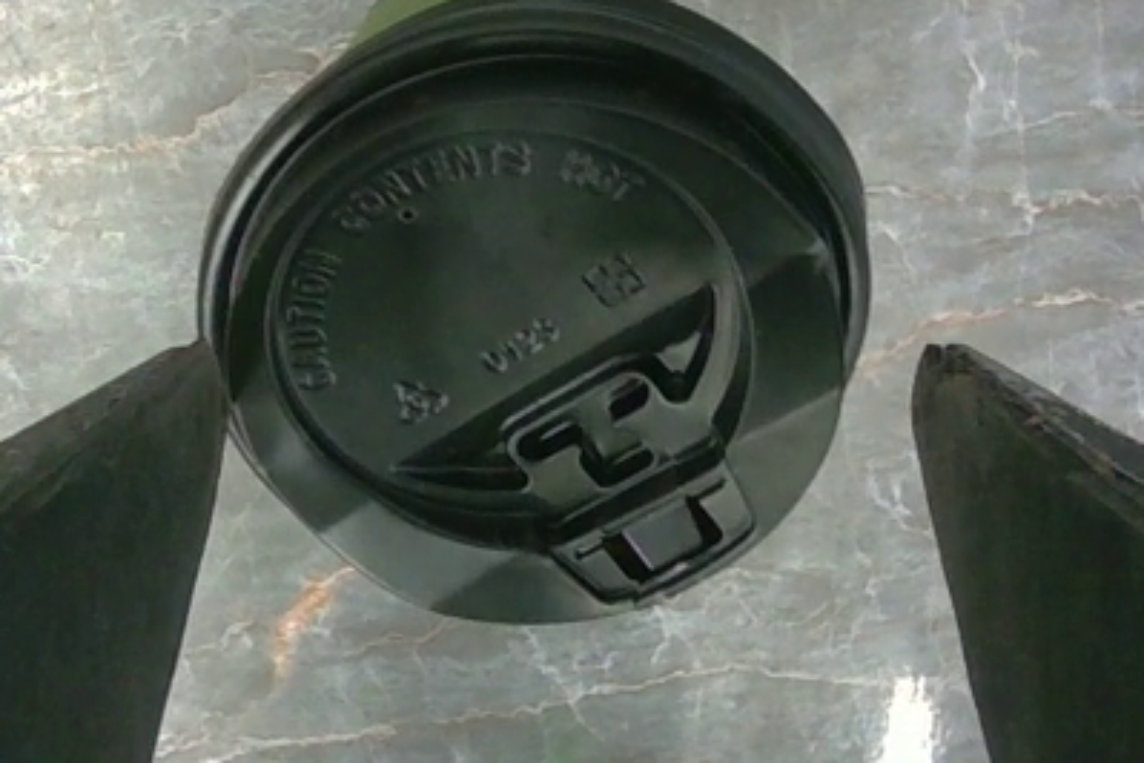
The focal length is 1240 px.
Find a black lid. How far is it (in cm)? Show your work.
Pixel: (537, 291)
Edge pixels: (318, 529), (778, 68)
Apparent size = sqrt((778 - 318)**2 + (529 - 68)**2) = 651 px
Real size ~ 8.4 cm
Depth = focal length * real size / apparent size = 1240 * 8.4 / 651 = 16.0 cm
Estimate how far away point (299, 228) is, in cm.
14.5
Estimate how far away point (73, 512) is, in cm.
10.4
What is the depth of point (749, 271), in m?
0.149
